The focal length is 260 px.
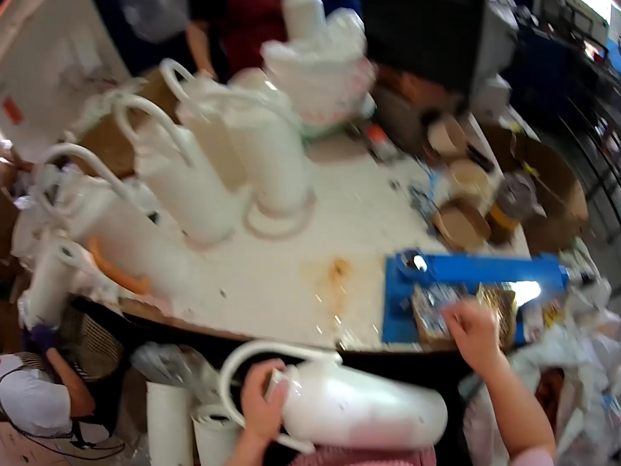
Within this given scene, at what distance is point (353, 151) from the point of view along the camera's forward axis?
2.580 feet

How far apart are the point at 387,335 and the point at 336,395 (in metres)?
0.187

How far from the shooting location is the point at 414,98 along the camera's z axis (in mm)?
606

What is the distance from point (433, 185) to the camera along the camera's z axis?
2.239ft

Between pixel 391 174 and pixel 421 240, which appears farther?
pixel 391 174

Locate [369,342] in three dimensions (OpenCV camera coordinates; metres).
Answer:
(0.120, 0.224, 0.490)

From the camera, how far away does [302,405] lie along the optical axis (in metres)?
0.330

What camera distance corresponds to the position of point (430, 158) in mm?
702

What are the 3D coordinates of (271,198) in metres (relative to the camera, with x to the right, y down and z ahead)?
(-0.108, -0.095, 0.715)

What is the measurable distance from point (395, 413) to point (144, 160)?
0.711 m

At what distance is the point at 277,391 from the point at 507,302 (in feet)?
1.663

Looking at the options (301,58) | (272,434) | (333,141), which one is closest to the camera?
(272,434)

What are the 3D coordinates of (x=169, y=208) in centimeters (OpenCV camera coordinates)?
(-36.2, -6.6, 59.8)

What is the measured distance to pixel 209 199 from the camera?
62.7 cm

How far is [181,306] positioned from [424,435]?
63.4 cm

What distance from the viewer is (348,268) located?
591 mm

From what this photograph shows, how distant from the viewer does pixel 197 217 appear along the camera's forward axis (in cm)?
64.1

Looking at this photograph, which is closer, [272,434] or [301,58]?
[272,434]

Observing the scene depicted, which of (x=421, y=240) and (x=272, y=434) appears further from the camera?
(x=421, y=240)

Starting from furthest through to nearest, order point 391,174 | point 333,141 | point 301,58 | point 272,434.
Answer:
point 333,141
point 391,174
point 301,58
point 272,434

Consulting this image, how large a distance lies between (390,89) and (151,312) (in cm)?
93.8

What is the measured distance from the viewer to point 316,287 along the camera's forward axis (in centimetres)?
58.0

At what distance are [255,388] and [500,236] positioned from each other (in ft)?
2.213
